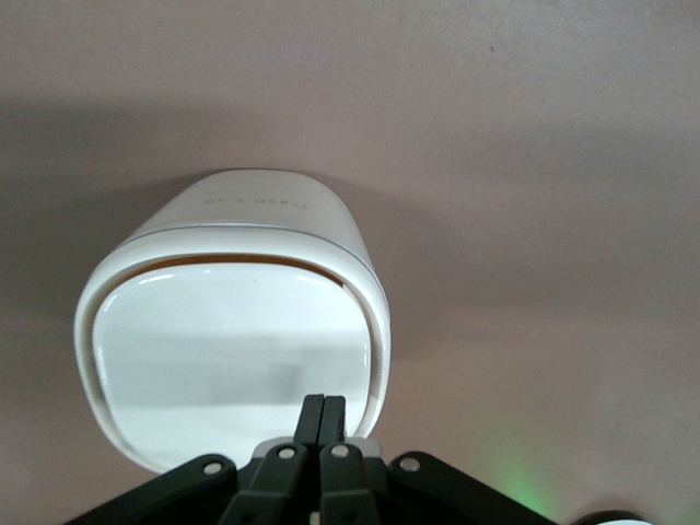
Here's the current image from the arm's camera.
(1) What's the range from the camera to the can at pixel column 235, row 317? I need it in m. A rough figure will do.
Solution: 0.16 metres.
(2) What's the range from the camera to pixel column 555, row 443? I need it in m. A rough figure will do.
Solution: 0.42 metres.
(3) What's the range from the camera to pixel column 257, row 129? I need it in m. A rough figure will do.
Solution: 0.26 metres.
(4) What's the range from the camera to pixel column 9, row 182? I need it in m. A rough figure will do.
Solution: 0.26 metres.
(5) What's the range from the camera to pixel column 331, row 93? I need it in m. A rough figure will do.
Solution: 0.25 metres.
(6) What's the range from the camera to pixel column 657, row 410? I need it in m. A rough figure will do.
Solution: 0.41 metres.
